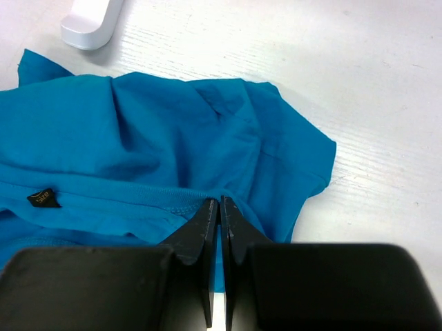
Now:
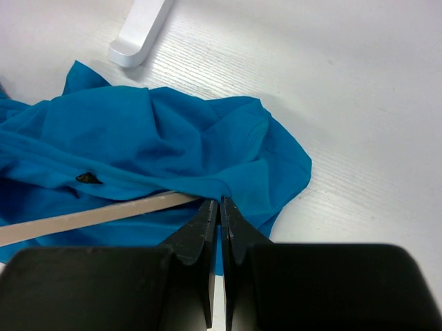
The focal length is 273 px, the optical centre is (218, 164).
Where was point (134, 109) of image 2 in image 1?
[98, 101]
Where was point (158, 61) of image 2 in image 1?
[128, 39]
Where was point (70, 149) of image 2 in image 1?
[22, 163]
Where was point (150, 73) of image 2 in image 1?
[120, 54]
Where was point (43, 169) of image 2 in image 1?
out of view
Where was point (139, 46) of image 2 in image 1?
[99, 20]
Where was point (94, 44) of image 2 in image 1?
[48, 27]
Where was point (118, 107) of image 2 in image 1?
[77, 100]
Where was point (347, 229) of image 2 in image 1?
[385, 220]
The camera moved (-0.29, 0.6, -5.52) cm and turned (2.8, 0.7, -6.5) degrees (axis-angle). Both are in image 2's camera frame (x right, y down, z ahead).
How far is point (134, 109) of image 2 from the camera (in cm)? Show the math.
Match in image 1: (98, 101)
Lens distortion: small
With the camera's turn undone = (98, 101) rotated by (-2.8, -0.7, 6.5) degrees = (103, 101)
Disparity in x = 103 - 134 = -31 px
Pixels from centre = 103 - 218 = -115 px
Depth = (focal length × move right - pixels from centre × move ahead) / disparity = (273 × (-0.29) - (-115) × (-5.52)) / (-31) = (-79.17 - 634.8) / (-31) = -713.97 / (-31) = 23.0 cm
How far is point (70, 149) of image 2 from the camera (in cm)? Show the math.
Match in image 1: (22, 163)
Lens distortion: small
With the camera's turn undone = (22, 163) rotated by (-2.8, -0.7, 6.5) degrees = (18, 154)
Disparity in x = 18 - 70 = -52 px
Pixels from centre = 18 - 218 = -200 px
Depth = (focal length × move right - pixels from centre × move ahead) / disparity = (273 × (-0.29) - (-200) × (-5.52)) / (-52) = (-79.17 - 1104) / (-52) = -1183.17 / (-52) = 22.8 cm
